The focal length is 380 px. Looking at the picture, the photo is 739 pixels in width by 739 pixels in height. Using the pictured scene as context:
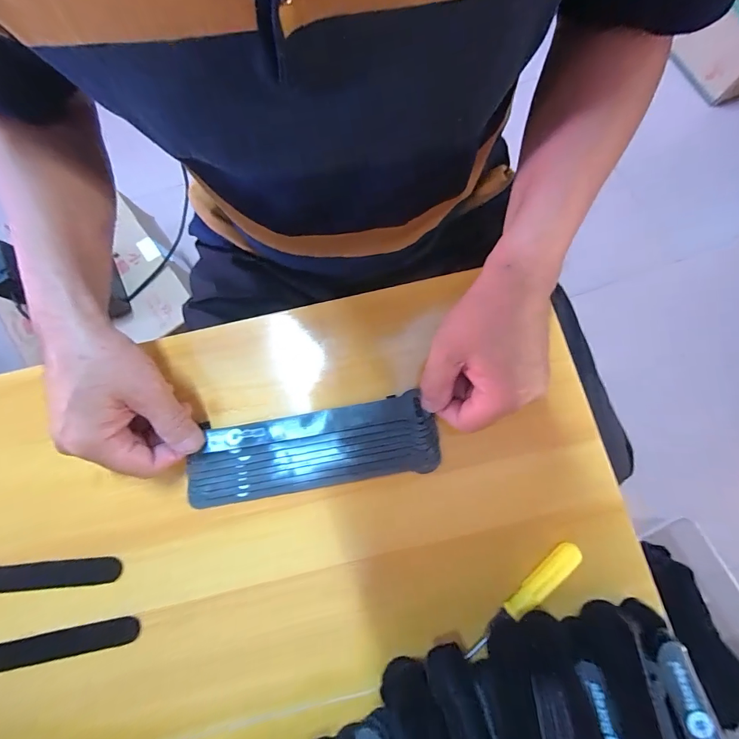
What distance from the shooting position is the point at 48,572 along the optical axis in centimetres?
36.5

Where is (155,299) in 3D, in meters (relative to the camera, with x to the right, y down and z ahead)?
(-0.356, -0.117, 0.628)

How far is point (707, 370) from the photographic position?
115.4cm

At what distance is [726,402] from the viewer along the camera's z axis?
109.5 cm

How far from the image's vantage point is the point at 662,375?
1.237m

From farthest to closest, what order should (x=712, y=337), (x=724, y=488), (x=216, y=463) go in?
(x=712, y=337) → (x=724, y=488) → (x=216, y=463)

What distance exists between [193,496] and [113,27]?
0.291m

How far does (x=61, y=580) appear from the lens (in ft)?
1.199

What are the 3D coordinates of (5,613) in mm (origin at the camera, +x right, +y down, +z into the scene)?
(-312, 208, 331)

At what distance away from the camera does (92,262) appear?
0.290m

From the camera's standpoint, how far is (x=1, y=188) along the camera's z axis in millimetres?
276

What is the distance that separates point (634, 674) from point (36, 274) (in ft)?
1.560

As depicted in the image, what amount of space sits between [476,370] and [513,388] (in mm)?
26

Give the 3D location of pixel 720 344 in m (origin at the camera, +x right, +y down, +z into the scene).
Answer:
(1.045, -0.076, 1.141)

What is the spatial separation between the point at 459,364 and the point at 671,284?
55.19 inches

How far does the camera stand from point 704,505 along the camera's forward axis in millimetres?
1026

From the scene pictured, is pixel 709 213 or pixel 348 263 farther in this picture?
pixel 709 213

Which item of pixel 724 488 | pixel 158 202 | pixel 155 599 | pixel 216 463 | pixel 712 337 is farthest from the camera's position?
pixel 712 337

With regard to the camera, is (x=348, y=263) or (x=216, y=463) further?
(x=348, y=263)

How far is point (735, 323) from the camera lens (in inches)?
44.67

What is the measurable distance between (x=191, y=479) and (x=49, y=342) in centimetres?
13.7

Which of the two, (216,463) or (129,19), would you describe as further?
(216,463)

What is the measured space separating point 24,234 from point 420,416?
32.1cm
